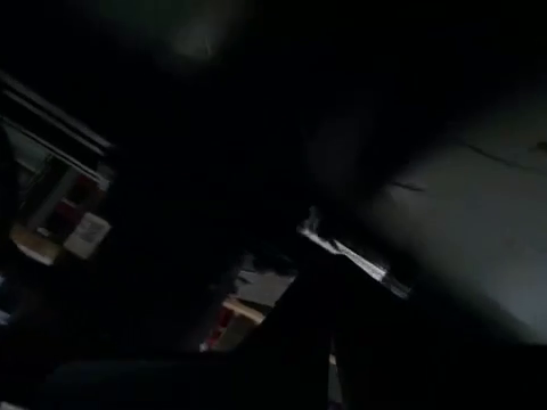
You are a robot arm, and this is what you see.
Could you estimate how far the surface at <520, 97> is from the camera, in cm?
Somewhere near 5.2 cm.
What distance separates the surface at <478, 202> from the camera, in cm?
That's 7.7 cm.
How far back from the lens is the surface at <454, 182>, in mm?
Around 75 mm.
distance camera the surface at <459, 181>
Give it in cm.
About 7.4 cm.
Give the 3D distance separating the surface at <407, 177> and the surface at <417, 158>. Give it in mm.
Estimated: 6 mm.
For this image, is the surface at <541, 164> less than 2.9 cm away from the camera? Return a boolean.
False
